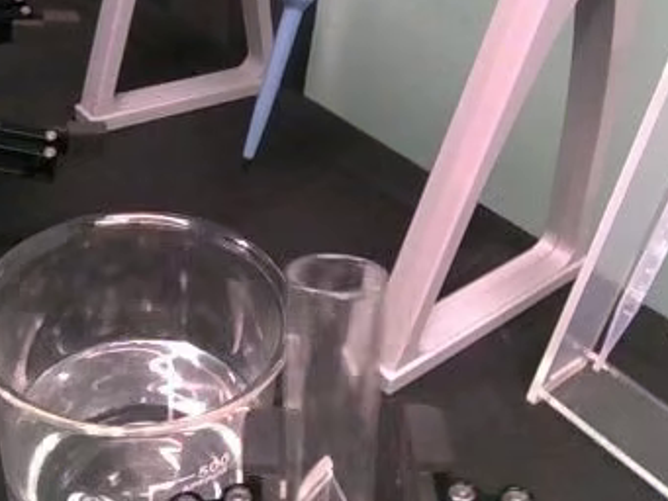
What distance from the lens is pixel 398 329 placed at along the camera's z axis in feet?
1.197

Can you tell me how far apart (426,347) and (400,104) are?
0.597 meters

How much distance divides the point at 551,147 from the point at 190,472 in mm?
680

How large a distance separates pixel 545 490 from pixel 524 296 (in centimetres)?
12.5

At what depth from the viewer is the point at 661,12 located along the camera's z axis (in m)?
0.682

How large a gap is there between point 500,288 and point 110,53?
0.297 metres

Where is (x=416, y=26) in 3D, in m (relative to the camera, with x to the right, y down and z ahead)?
(0.095, -0.259, 0.880)

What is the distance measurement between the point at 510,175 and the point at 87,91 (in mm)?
504

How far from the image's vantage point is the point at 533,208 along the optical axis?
0.862m

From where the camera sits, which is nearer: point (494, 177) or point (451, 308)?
point (451, 308)

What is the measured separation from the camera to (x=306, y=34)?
0.966 metres

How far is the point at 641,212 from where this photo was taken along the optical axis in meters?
0.324

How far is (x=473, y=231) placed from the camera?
501 millimetres

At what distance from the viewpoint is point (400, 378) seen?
0.377 m

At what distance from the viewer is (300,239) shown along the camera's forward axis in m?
0.476

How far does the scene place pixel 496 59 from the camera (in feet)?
0.994

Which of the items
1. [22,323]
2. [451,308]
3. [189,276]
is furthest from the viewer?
[451,308]

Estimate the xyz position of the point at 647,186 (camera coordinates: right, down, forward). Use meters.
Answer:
(0.125, -0.026, 0.314)

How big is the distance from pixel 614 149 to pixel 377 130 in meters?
0.313

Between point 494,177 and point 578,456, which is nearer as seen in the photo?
point 578,456

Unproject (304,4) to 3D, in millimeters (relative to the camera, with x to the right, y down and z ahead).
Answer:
(-14, -118, 362)

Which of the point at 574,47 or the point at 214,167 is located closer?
the point at 574,47

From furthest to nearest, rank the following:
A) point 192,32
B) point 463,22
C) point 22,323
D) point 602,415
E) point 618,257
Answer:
1. point 463,22
2. point 192,32
3. point 602,415
4. point 618,257
5. point 22,323
